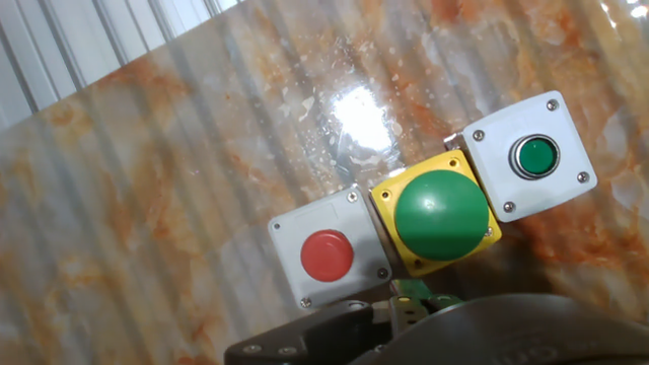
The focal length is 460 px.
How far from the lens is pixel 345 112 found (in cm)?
38.9

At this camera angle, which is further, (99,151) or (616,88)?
(99,151)

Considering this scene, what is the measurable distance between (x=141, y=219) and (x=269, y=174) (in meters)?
0.119

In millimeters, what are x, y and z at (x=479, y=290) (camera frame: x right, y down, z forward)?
(124, 88, 384)

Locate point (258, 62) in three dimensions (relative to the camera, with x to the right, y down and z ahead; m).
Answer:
(-0.062, -0.105, 0.393)

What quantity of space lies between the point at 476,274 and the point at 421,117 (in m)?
0.139

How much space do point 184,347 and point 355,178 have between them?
209mm

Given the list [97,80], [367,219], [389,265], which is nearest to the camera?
[367,219]

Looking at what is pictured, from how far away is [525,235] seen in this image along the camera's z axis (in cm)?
38.2

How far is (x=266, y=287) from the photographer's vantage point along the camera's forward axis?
1.295 feet

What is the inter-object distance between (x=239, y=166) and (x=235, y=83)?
0.234ft

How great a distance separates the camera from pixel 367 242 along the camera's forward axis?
320mm

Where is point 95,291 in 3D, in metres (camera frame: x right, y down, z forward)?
(-0.206, 0.094, 0.404)

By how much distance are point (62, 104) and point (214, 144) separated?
5.50 inches

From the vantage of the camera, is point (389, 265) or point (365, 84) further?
point (365, 84)

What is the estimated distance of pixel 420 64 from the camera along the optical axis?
38.4 cm

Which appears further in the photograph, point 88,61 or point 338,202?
point 88,61

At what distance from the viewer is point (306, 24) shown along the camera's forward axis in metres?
0.390

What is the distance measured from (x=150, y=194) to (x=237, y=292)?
114 mm

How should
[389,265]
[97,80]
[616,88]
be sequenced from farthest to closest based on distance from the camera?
[97,80] > [616,88] > [389,265]

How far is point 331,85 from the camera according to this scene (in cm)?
38.9

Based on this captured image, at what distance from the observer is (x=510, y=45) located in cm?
38.0

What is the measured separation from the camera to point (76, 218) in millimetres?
404
